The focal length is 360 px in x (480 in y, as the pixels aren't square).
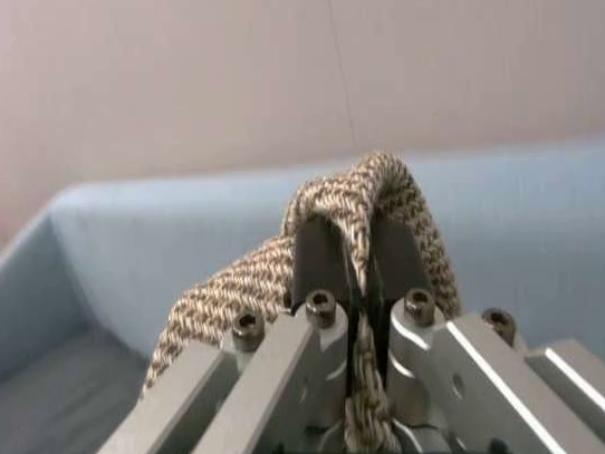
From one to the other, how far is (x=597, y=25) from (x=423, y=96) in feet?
0.604

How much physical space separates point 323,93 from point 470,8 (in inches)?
9.14

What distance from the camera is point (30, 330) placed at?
1.230m

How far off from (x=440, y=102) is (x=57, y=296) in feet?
4.403

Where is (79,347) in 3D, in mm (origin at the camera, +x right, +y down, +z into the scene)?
(-783, 318, 1296)

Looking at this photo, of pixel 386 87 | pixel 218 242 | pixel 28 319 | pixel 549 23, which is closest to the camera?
pixel 549 23

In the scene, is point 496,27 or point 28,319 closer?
point 496,27

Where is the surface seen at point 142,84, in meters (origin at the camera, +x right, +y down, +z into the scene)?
(-0.398, -0.267, 0.906)

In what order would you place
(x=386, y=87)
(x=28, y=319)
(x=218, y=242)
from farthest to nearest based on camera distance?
(x=28, y=319) → (x=218, y=242) → (x=386, y=87)

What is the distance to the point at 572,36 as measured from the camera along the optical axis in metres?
0.358

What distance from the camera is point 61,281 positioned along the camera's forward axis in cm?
128.1

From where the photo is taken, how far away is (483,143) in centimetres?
44.3

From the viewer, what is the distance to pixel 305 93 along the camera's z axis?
595 millimetres

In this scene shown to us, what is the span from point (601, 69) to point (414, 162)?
0.700 feet

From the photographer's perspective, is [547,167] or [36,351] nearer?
[547,167]

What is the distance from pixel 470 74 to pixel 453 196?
0.115 meters

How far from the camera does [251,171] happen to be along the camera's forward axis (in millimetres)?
738

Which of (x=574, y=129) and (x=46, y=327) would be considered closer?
(x=574, y=129)

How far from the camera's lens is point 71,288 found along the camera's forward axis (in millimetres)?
1297

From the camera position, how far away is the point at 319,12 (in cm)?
53.3

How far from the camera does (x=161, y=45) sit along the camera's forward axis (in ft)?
2.645

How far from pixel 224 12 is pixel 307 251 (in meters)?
0.633

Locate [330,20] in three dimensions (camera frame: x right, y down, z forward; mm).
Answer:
(42, -226, 525)
